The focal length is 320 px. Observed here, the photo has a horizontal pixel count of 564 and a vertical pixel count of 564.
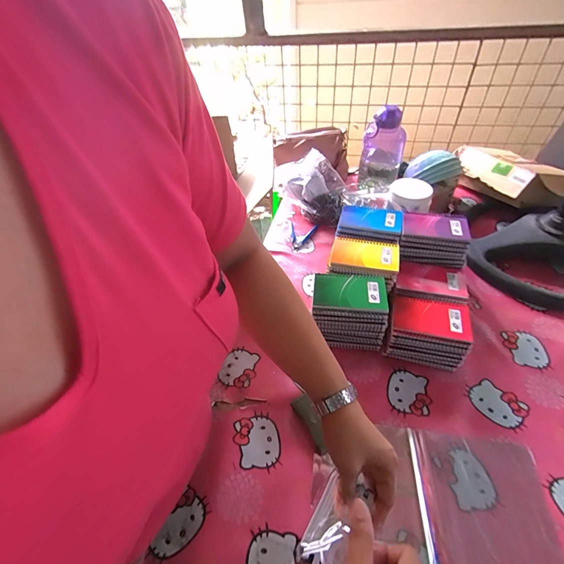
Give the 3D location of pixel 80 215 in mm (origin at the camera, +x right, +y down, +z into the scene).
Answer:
(-108, -36, 169)

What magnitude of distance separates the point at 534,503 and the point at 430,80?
3.353 feet

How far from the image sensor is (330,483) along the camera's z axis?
36.0cm

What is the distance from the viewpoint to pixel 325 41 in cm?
89.5

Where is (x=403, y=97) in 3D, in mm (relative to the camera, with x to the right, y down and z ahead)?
(371, -563, 960)

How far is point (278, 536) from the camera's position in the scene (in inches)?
17.13

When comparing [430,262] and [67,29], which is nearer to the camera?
[67,29]

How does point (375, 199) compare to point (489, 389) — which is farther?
point (375, 199)

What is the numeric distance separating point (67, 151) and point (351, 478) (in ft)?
1.22

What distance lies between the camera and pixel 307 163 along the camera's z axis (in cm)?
91.6

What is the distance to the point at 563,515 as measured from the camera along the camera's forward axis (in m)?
0.43

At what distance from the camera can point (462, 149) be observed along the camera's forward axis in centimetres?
94.6

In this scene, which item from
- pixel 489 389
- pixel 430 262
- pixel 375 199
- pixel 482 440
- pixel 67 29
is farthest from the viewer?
pixel 375 199

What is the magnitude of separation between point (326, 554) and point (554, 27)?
121.1 cm

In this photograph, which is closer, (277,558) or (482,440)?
(277,558)

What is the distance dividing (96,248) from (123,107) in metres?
0.09

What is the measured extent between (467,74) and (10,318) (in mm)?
1162

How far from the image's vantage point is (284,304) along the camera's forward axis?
0.39 meters

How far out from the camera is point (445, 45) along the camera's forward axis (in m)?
0.84

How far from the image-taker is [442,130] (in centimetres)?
101.5

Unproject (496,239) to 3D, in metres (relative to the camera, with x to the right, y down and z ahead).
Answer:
(0.517, -0.103, 0.760)

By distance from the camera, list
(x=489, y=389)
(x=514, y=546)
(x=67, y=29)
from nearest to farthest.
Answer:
(x=67, y=29) < (x=514, y=546) < (x=489, y=389)

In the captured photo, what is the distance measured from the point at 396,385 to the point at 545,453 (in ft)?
0.74
